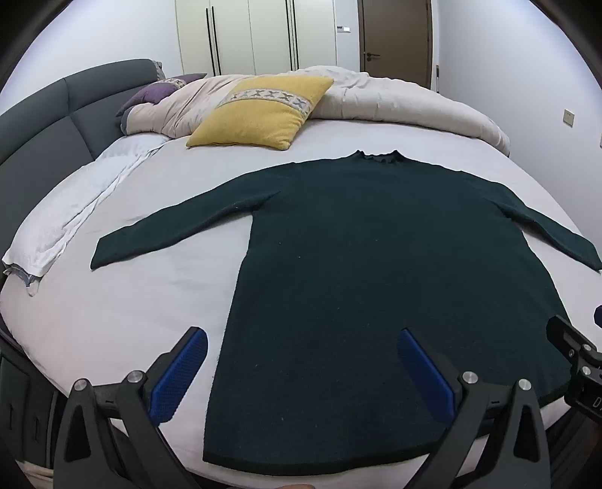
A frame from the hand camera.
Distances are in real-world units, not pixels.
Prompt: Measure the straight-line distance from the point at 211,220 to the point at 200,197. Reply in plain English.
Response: The distance is about 3.6 inches.

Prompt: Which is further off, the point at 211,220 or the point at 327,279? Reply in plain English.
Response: It's the point at 211,220.

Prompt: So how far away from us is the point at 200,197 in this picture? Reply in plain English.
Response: Looks like 15.5 inches.

